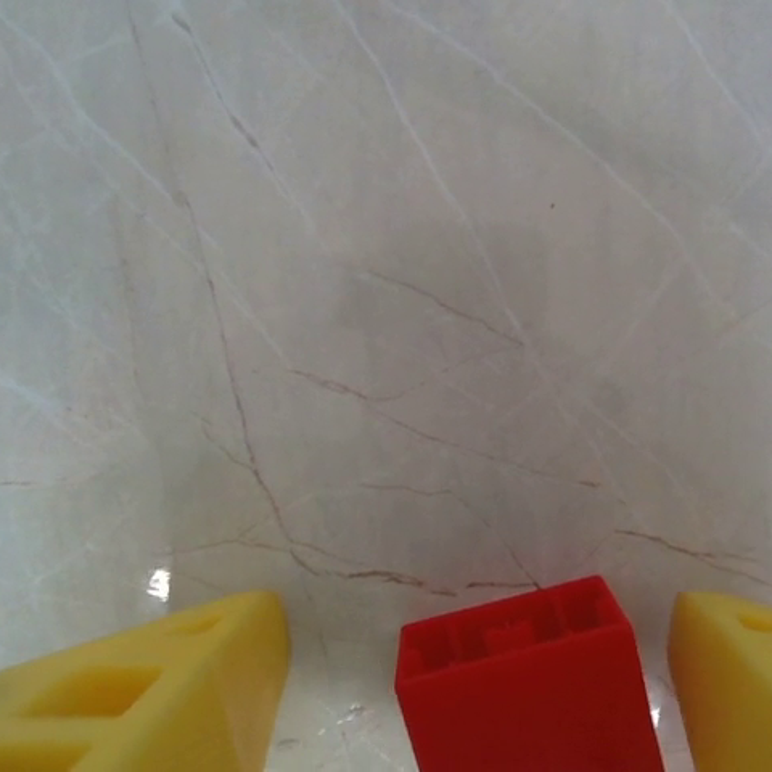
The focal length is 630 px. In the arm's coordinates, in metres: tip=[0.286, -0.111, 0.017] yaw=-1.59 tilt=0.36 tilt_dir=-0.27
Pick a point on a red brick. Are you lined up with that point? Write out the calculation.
Red brick: pixel (529, 685)
Where the gripper would land: (477, 626)
Offset right in the picture ≈ 0.004 m
Offset up in the picture ≈ 0.001 m
Picture right, in the arm's axes = (cos(yaw), sin(yaw)) = (cos(-1.59), sin(-1.59)) = (-0.019, -1.000)
Picture up, in the arm's axes = (-sin(yaw), cos(yaw)) = (1.000, -0.019)
Move = offset right × picture right + offset up × picture up = 0.004 × (-0.019, -1.000) + 0.001 × (1.000, -0.019) = (0.001, -0.004) m
Goal = tip + move = (0.286, -0.111) + (0.001, -0.004) = (0.287, -0.115) m
Distance to move = √(0.001² + (-0.004)²) = 0.004 m
Lined up (within 0.02 m)? 0.004 < 0.02, so yes
